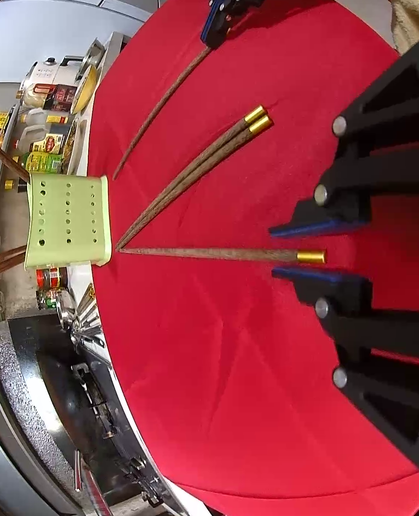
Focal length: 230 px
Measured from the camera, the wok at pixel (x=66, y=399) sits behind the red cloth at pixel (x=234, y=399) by 20.7 cm.
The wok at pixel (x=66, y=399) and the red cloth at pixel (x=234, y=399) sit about 46.7 cm from each other.
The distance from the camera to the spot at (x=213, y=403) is 18.4 cm.
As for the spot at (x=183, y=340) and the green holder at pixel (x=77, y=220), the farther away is the green holder at pixel (x=77, y=220).
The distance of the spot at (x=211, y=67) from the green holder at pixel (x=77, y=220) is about 26.1 cm.
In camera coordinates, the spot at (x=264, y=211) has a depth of 13.7 cm.
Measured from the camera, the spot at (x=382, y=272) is 8.9 cm away.
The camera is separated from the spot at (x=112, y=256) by 31.2 cm.
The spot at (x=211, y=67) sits 15.7 cm from the camera.
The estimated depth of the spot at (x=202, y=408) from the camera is 19.6 cm.
